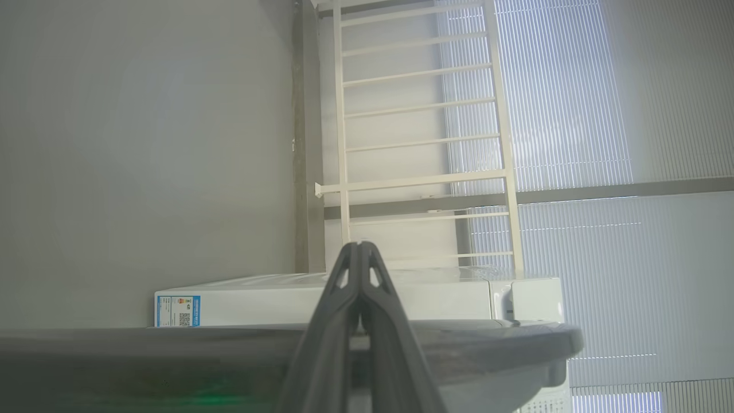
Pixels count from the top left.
> What distance separates point (623, 316) from the white railing @ (424, 144), in metres? A rough figure will do.
1.07
> Does point (499, 195) appear closer to the camera than point (104, 312) in this picture? (yes/no)
No
> Distance of the white railing @ (424, 144) from the lens, in metres? A rough figure will do.
1.25
> What is the true 3D distance from point (201, 312) to point (442, 121), in metres? A rough figure will do.
1.13
> How far is point (235, 261) away from point (473, 215), in metres? A rough figure will do.
0.92
> Is point (235, 261) or point (623, 316) the nearer one?
point (235, 261)
> Distance between point (104, 312) and point (499, 195) please
(in metres) A rough figure will do.
1.25
> depth from camera for point (442, 121)
(in metres) A rough figure will do.
1.26
